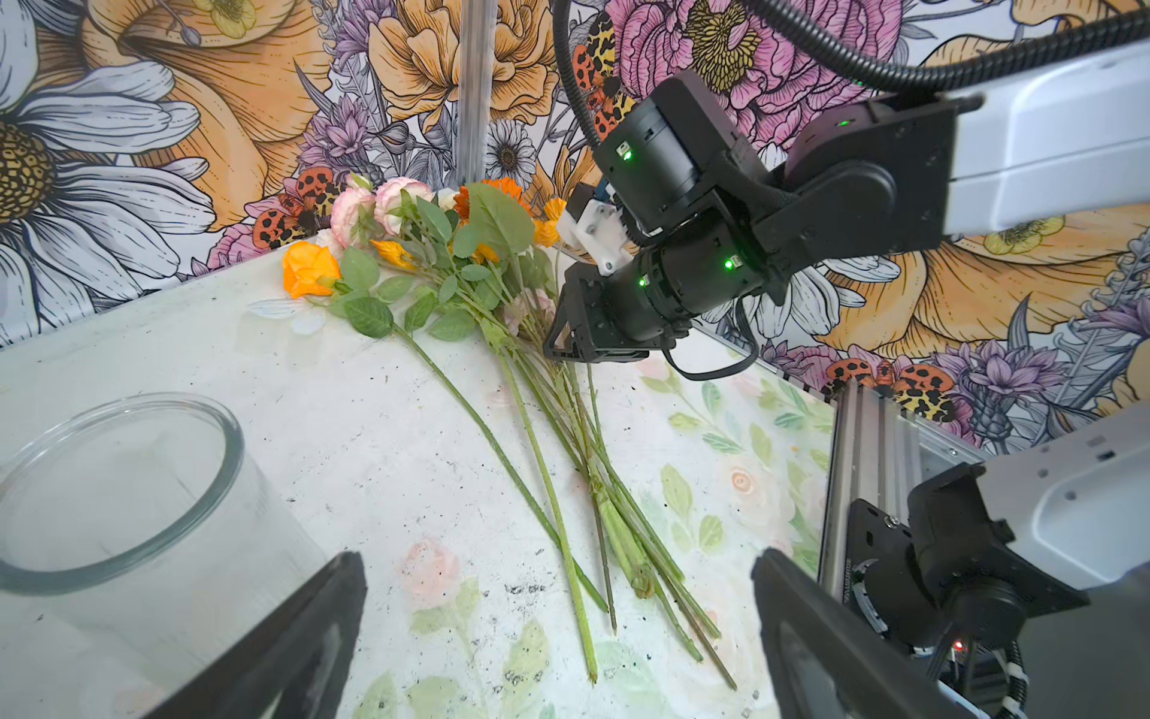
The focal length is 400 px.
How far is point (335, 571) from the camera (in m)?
0.09
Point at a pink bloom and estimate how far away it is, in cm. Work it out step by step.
Location: (389, 196)
Edges: (378, 220), (418, 181)
Apparent span = √((418 − 378)² + (220 − 181)²) = 56 px
Physical span ≈ 6.8 cm
Distance from the camera = focal length × physical span ÷ apparent span = 400 × 6.8 ÷ 56 = 48.6 cm
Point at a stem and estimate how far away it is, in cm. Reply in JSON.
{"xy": [536, 510], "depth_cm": 36.0}
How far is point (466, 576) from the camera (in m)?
0.32
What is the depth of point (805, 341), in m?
0.60
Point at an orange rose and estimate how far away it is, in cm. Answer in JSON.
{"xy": [309, 263], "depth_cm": 45.9}
